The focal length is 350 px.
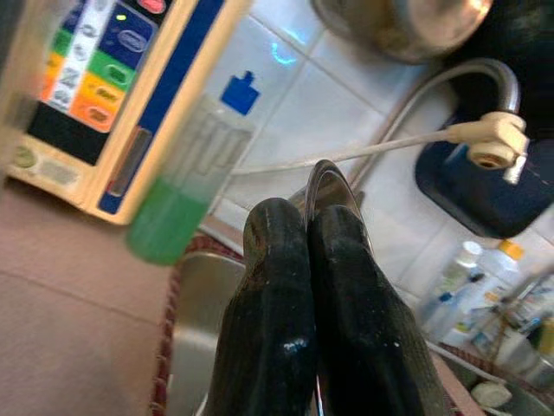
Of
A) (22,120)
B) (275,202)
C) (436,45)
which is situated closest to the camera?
(275,202)

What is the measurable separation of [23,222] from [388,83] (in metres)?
0.489

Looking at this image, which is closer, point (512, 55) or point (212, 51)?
point (212, 51)

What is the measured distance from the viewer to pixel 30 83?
25.4 cm

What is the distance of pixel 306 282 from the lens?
0.068m

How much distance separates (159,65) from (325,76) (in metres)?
0.286

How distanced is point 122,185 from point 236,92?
0.135m

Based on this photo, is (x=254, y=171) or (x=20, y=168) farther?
(x=254, y=171)

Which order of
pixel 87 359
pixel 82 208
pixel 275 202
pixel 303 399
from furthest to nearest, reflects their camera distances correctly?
1. pixel 82 208
2. pixel 87 359
3. pixel 275 202
4. pixel 303 399

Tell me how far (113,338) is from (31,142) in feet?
0.577

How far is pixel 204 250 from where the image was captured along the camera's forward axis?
0.456 m

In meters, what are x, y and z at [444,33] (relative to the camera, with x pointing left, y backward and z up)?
(-0.180, -0.375, 0.192)

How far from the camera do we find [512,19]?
40.4 cm

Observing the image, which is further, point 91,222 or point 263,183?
point 263,183

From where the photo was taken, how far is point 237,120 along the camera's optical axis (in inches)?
12.68

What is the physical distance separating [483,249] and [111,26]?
684 mm

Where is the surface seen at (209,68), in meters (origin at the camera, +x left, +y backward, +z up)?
(0.060, -0.298, 0.122)

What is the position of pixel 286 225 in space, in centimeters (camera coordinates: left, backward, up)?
(-0.2, -8.7, -0.4)

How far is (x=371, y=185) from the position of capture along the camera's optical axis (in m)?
0.587

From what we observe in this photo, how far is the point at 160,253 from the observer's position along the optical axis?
1.146 feet

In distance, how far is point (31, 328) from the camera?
219 mm

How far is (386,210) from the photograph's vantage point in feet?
2.010

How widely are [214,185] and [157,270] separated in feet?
0.341
